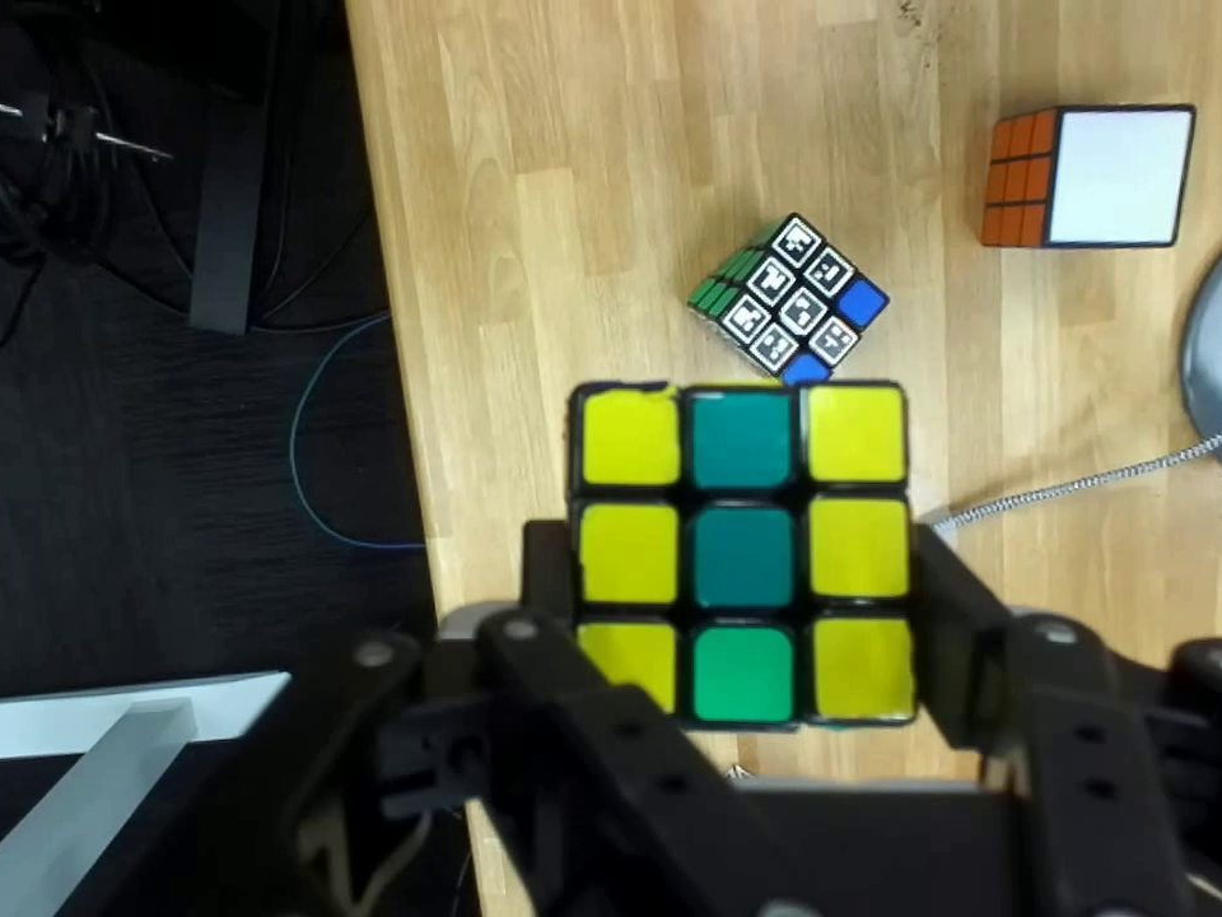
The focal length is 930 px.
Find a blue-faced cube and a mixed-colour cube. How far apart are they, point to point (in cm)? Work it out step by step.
Blue-faced cube: at (787, 301), depth ≈ 38.8 cm
Mixed-colour cube: at (736, 479), depth ≈ 15.2 cm
Gap in the image plane ≈ 9.5 cm
Depth gap = 38.8 - 15.2 = 23.6 cm
Straight-line distance = √(gap in the image plane² + depth gap²) = √(9.5² + 23.6²) = 25.4 cm
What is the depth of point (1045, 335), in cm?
45.3
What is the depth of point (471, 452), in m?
0.46
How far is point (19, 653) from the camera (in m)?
1.28
